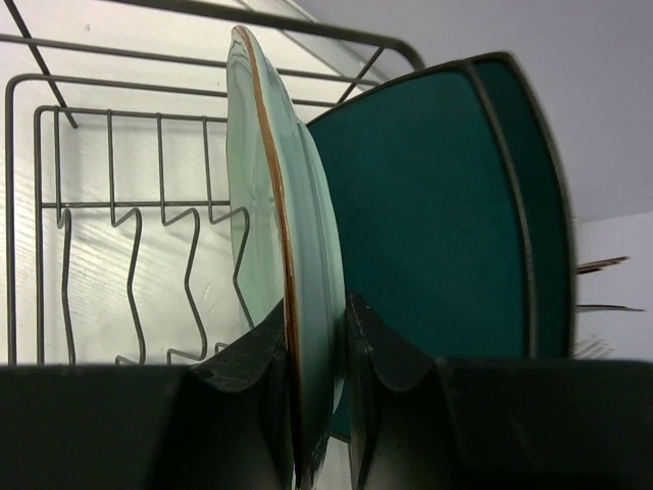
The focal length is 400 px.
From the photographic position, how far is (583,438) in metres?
0.03

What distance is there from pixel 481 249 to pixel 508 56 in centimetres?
8.3

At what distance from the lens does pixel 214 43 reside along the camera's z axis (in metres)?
0.31

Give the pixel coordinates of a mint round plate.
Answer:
(277, 226)

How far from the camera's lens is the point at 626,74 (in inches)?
11.35

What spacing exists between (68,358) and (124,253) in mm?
74

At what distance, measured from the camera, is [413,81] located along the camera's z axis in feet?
0.61

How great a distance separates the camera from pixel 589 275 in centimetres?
42.8

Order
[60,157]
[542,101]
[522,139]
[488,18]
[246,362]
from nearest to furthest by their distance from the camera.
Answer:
1. [246,362]
2. [522,139]
3. [60,157]
4. [488,18]
5. [542,101]

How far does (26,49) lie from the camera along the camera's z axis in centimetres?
26.5

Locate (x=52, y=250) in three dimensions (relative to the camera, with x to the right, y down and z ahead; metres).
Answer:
(-0.174, 0.005, 0.256)

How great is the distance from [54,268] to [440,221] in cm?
23.9

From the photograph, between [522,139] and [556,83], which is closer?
[522,139]

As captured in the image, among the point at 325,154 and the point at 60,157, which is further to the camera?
the point at 60,157

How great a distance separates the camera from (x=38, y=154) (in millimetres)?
258

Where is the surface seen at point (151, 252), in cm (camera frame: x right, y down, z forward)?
(-11.9, 0.6, 27.9)

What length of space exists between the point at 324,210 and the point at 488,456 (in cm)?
9.9

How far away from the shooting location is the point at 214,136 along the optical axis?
12.07 inches
